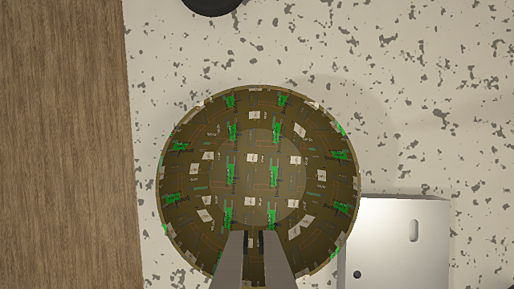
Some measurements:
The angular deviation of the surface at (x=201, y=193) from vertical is 41°.
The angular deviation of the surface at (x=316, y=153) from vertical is 37°.
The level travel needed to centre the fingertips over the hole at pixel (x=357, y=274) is 153 mm.
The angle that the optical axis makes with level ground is 89°.
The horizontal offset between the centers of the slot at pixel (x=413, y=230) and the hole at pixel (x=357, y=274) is 80 mm.
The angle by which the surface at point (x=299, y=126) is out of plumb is 34°.
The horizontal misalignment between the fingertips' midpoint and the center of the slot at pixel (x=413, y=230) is 186 mm.
